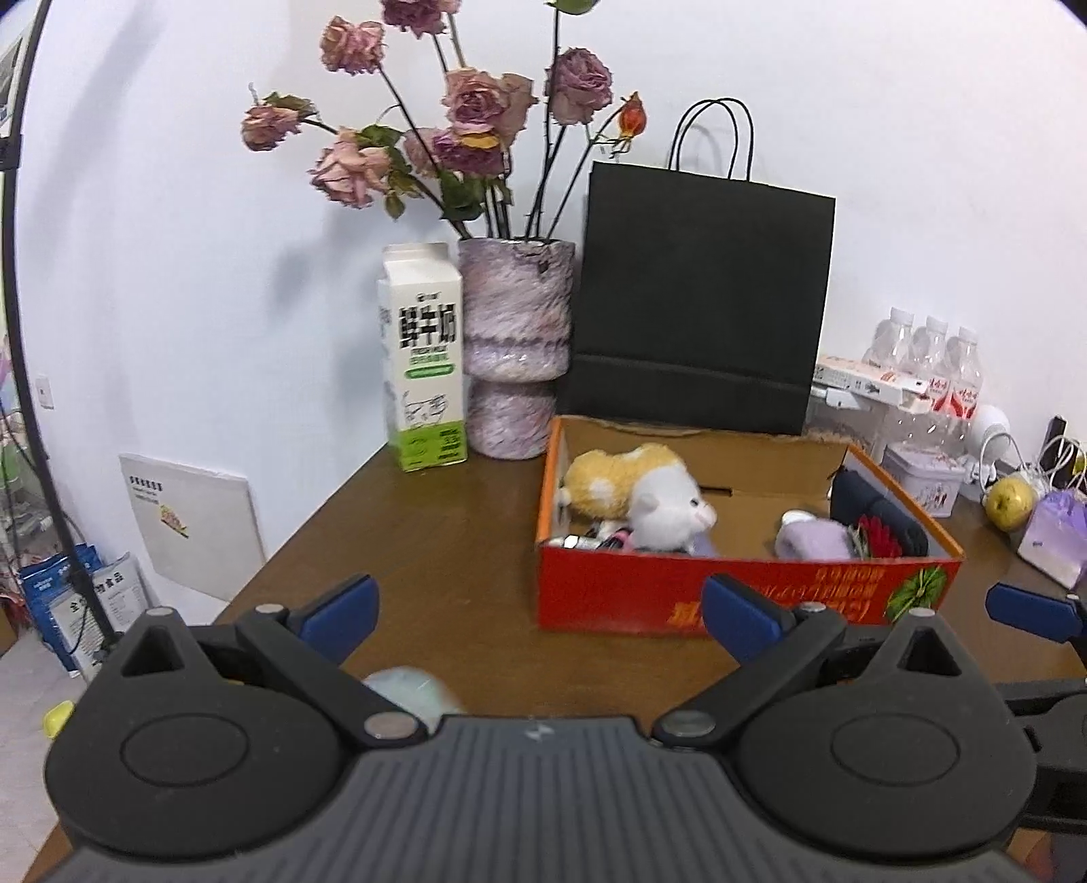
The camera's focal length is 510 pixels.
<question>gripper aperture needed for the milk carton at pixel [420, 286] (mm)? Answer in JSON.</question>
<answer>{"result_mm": 79}</answer>
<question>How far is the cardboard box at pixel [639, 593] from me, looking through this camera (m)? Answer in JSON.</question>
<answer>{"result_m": 0.30}</answer>
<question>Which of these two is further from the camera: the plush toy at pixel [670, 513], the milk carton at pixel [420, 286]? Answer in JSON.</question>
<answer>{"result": "milk carton"}</answer>
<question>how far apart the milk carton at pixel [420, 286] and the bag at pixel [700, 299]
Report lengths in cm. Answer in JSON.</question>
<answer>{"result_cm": 27}</answer>
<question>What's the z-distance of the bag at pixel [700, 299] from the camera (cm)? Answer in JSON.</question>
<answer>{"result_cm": 47}</answer>
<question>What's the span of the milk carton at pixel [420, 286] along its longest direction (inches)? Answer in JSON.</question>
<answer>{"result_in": 9}</answer>
